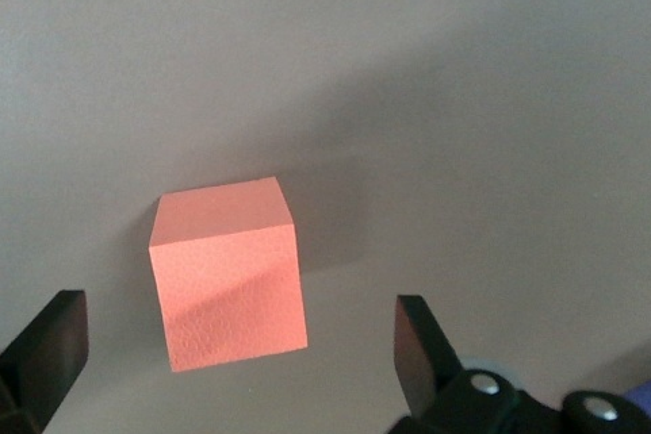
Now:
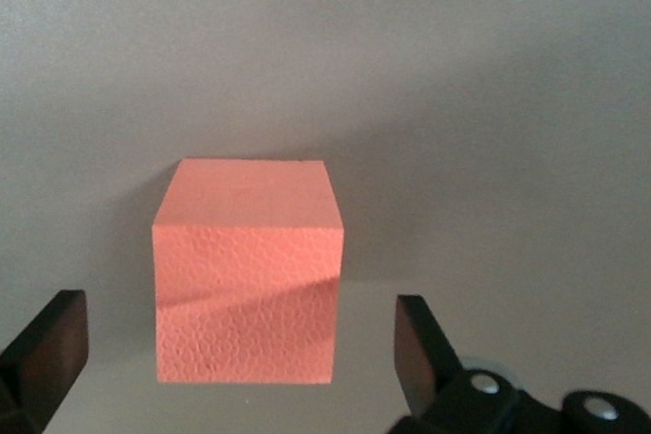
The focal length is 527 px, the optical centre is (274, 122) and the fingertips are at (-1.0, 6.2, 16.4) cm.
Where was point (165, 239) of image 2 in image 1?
[160, 257]
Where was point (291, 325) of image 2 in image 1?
[268, 305]
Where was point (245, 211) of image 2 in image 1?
[217, 224]
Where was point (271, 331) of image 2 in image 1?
[254, 313]
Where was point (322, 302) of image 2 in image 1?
[289, 282]
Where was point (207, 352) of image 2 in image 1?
[207, 339]
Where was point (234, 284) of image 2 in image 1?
[217, 281]
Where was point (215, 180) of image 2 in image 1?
[191, 206]
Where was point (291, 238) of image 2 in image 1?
[255, 238]
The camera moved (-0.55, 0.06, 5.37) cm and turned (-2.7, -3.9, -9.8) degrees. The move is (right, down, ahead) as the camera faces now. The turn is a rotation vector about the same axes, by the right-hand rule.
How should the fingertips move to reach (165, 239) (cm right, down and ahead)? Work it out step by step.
Match in image 1: (160, 257)
Lens distortion: small
Corrected for the turn = (160, 257) rotated by (2.7, 3.9, 9.8) degrees = (179, 212)
Shift in y = 212 - 239 = -27 px
Pixels from centre = 212 - 122 = 90 px
Depth = (focal length × move down - pixels from centre × move ahead) / shift = (527 × 0.06 - 90 × 5.37) / (-27) = (31.62 - 483.3) / (-27) = -451.68 / (-27) = 16.7 cm
Right of the camera = (x - centre x) × depth / focal length = (165 - 274) × 16.7 / 527 = -3.5 cm
Down from the camera = (y - centre y) × depth / focal length = (239 - 122) × 16.7 / 527 = 3.7 cm
From the fingertips = (right, down, depth) - fingertips = (-3.5, 3.7, 16.7) - (-1.0, 6.2, 16.4) = (-2.5, -2.5, 0.3) cm
Between the fingers? no
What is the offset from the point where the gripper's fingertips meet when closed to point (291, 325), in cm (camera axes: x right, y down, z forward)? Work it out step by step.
Match in image 1: (268, 305)
Lens distortion: small
Corrected for the turn = (268, 305) rotated by (2.7, 3.9, 9.8) degrees = (275, 277)
Shift in y = 277 - 325 = -48 px
Pixels from centre = 277 - 122 = 155 px
Depth = (focal length × move down - pixels from centre × move ahead) / shift = (527 × 0.06 - 155 × 5.37) / (-48) = (31.62 - 832.35) / (-48) = -800.73 / (-48) = 16.7 cm
Right of the camera = (x - centre x) × depth / focal length = (291 - 274) × 16.7 / 527 = 0.5 cm
Down from the camera = (y - centre y) × depth / focal length = (325 - 122) × 16.7 / 527 = 6.4 cm
From the fingertips = (right, down, depth) - fingertips = (0.5, 6.4, 16.7) - (-1.0, 6.2, 16.4) = (1.5, 0.2, 0.3) cm
Between the fingers? yes
